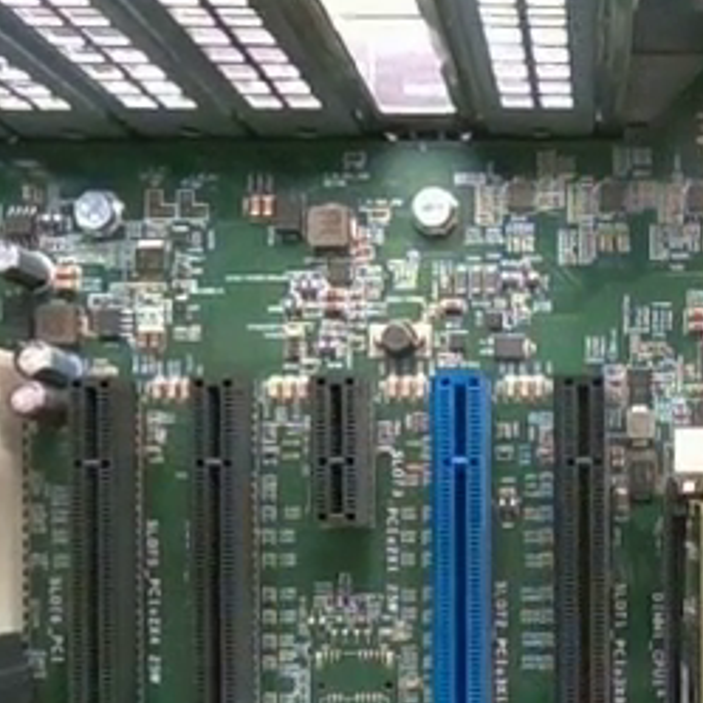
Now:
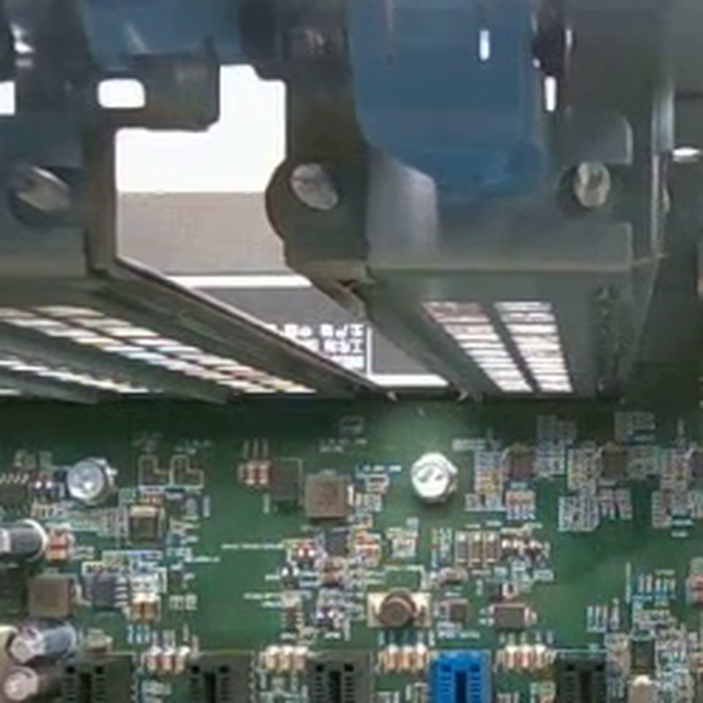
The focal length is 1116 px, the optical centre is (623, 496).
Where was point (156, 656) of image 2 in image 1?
[161, 385]
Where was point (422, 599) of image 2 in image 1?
[422, 329]
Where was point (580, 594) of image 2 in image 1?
[578, 324]
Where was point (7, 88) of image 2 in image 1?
out of view
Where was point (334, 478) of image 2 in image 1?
[337, 209]
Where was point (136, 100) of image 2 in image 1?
out of view
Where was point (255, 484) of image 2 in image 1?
[259, 215]
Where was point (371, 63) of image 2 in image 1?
out of view
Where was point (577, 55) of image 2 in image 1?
out of view
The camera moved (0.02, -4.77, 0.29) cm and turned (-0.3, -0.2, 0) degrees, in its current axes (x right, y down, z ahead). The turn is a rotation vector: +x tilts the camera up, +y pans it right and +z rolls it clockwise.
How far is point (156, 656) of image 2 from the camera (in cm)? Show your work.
Same point in image 1: (161, 385)
Lens distortion: small
With the camera's turn undone = (161, 385) rotated by (0.3, 0.2, 0) degrees = (165, 379)
Disparity in y = 379 - 656 = -277 px
Pixels from centre = 379 - 496 = -117 px
Depth = (focal length * move down - pixels from centre * move ahead) / disparity = (1116 * (-4.77) - (-117) * 0.29) / (-277) = (-5323.32 - (-33.93)) / (-277) = -5289.39 / (-277) = 19.1 cm
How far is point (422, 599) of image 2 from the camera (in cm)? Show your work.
Same point in image 1: (422, 329)
Lens distortion: small
With the camera's turn undone = (422, 329) rotated by (0.3, 0.2, 0) degrees = (426, 323)
Disparity in y = 323 - 599 = -276 px
Pixels from centre = 323 - 496 = -173 px
Depth = (focal length * move down - pixels from centre * move ahead) / disparity = (1116 * (-4.77) - (-173) * 0.29) / (-276) = (-5323.32 - (-50.17)) / (-276) = -5273.15 / (-276) = 19.1 cm
